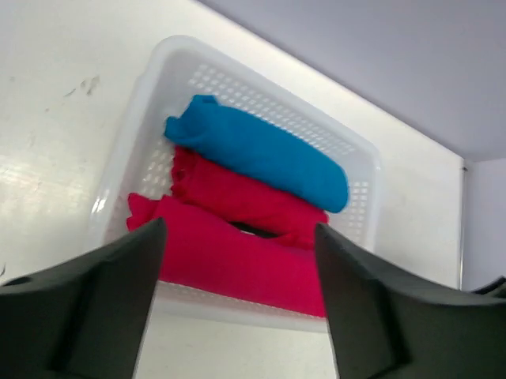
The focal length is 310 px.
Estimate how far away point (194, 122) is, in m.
0.352
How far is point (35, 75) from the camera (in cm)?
32.6
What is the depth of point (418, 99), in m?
0.577
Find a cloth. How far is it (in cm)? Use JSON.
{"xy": [232, 138], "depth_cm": 36.3}
